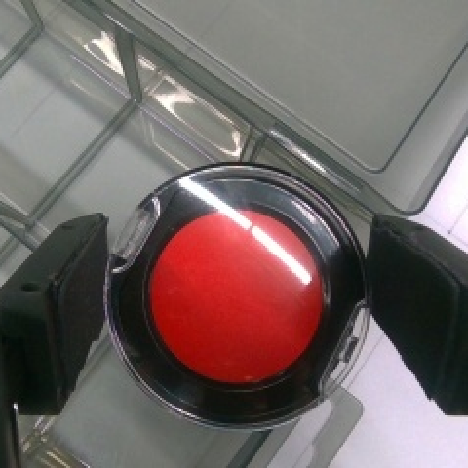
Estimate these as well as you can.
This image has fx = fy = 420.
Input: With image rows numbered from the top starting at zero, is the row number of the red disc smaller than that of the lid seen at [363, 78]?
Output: No
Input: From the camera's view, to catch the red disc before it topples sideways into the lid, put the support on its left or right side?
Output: Right
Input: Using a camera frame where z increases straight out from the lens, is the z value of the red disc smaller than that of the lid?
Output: Yes
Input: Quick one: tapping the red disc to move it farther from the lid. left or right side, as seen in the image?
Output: Right
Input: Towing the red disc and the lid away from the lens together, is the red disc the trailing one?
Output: Yes
